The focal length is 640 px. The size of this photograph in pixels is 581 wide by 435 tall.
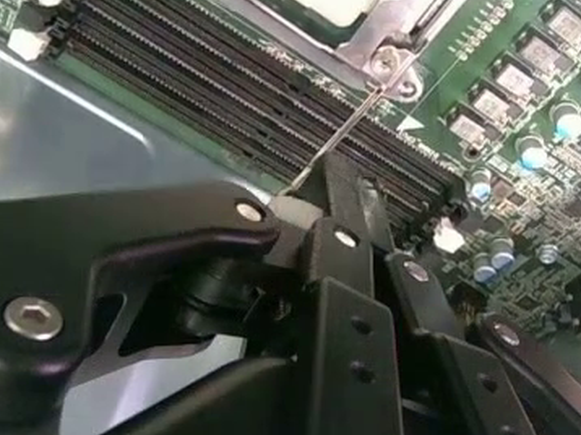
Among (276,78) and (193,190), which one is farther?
(276,78)

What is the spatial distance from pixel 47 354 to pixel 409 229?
0.18 metres

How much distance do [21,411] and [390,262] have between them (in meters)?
0.07

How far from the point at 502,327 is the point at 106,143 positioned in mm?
146

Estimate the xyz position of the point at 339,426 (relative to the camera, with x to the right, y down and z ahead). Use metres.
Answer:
(0.006, 0.023, 0.071)

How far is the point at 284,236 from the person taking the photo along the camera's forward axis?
0.12 meters

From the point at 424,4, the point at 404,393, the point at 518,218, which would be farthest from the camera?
the point at 518,218

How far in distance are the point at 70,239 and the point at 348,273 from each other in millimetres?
47

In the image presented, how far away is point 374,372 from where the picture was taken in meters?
0.08

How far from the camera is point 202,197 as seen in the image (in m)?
0.11

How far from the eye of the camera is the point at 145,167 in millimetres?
217

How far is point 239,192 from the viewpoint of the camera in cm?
11.5

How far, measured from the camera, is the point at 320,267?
106mm

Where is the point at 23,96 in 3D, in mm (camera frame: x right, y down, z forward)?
(-86, -39, 207)

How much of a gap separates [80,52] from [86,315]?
0.16m

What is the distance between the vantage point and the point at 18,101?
0.20 m

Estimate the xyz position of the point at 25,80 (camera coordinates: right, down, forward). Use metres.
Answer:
(-0.087, -0.045, 0.212)

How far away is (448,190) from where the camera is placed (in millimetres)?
218

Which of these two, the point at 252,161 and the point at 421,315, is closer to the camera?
the point at 421,315

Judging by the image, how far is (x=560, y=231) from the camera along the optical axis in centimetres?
23.2

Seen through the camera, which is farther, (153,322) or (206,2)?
(206,2)

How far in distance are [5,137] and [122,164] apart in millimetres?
37

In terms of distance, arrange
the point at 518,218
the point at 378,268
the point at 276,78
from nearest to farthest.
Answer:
the point at 378,268 < the point at 276,78 < the point at 518,218
